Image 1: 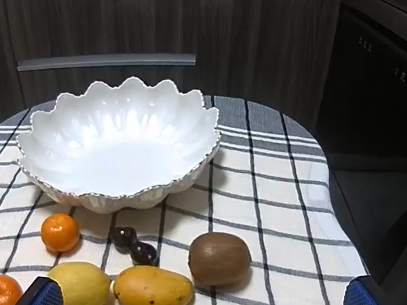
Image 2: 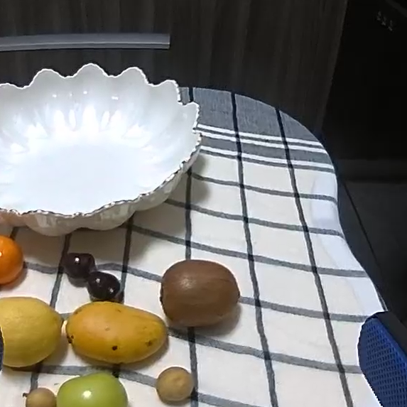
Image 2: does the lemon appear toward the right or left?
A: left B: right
A
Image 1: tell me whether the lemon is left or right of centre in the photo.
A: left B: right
A
